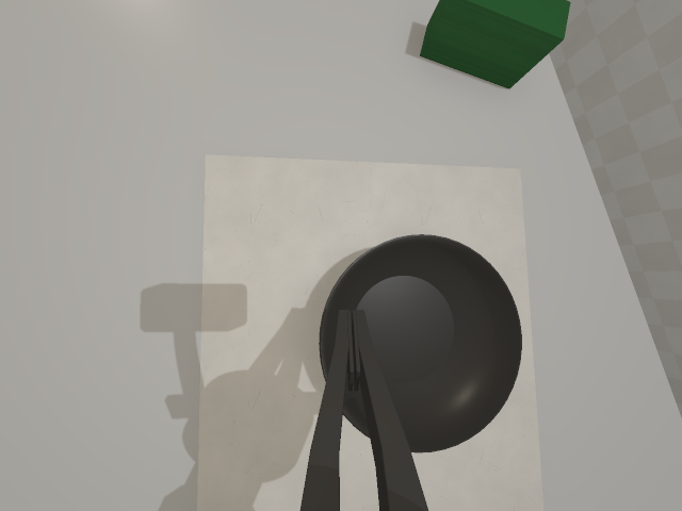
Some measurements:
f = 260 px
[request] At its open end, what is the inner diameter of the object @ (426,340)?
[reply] around 15.4 cm
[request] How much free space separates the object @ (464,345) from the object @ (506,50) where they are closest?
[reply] around 18.4 cm
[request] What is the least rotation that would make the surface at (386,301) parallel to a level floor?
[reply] around 0 degrees
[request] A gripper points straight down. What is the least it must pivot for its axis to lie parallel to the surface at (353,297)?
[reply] around 59 degrees
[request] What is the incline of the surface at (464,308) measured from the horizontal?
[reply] around 32 degrees
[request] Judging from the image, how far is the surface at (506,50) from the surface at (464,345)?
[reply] around 26.7 cm
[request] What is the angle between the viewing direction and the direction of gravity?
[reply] around 9 degrees
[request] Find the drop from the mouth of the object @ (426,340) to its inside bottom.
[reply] around 4.2 cm
